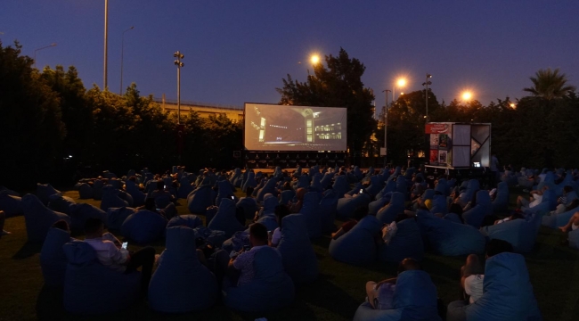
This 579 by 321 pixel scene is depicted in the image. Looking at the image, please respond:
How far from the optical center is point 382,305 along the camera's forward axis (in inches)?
181

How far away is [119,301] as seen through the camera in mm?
5684

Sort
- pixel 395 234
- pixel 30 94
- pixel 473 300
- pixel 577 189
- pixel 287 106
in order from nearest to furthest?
pixel 473 300 < pixel 395 234 < pixel 577 189 < pixel 30 94 < pixel 287 106

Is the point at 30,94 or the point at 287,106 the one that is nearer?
the point at 30,94

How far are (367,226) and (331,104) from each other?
39.4 meters

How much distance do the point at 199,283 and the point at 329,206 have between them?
556 centimetres

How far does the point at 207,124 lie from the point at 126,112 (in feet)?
29.8

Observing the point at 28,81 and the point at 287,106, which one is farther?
the point at 287,106

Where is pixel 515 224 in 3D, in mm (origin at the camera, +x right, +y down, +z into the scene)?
(4024, 1135, 8664)

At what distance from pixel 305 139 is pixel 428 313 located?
3024 centimetres

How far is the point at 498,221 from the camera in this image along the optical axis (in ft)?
30.6

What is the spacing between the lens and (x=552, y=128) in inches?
1225

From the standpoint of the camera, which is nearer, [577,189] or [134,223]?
[134,223]

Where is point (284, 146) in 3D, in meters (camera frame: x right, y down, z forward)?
(-0.34, -0.95, 33.44)

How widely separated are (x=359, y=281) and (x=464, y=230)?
9.09 feet

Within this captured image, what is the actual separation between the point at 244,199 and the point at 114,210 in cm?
323

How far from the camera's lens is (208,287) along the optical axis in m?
5.72

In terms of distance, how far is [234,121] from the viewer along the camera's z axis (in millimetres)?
40750

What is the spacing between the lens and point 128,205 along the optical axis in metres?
13.3

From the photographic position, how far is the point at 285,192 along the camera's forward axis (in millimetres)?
12203

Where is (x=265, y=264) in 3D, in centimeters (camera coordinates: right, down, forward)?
(-28, 120, 564)

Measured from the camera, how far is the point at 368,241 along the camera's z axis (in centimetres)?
791

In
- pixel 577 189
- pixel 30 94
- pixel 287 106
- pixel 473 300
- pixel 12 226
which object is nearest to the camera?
pixel 473 300
